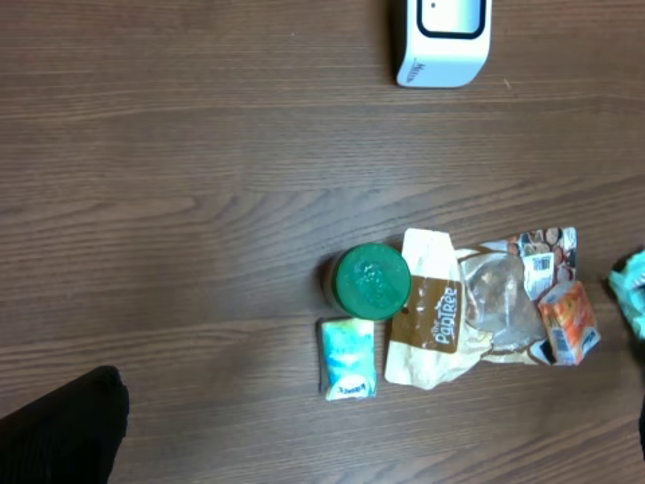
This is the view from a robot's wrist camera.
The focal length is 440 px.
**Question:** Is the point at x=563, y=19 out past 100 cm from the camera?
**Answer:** No.

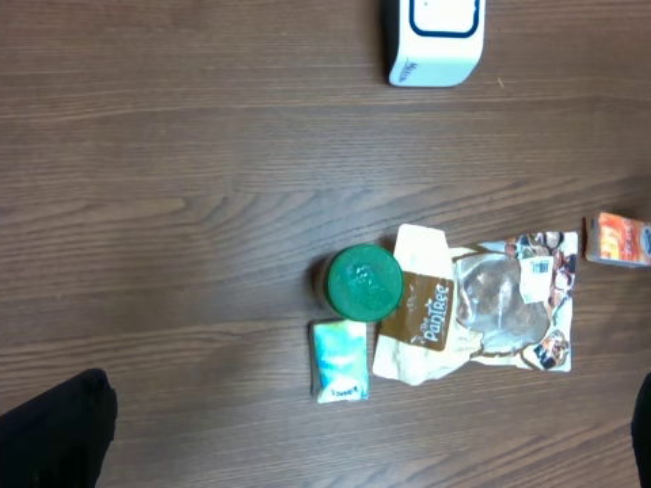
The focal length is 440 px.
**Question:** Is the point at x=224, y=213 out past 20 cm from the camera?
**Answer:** Yes.

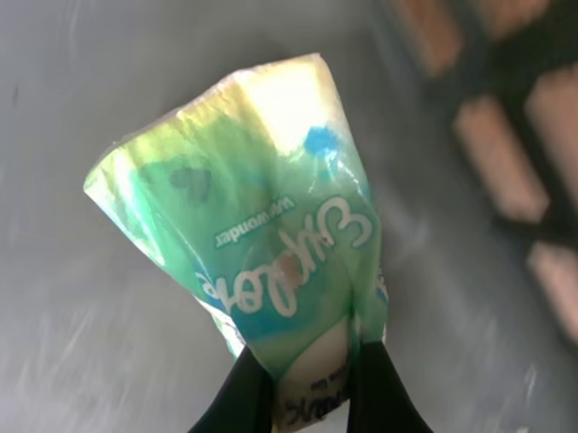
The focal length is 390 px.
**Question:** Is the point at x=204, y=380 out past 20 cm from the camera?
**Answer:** No.

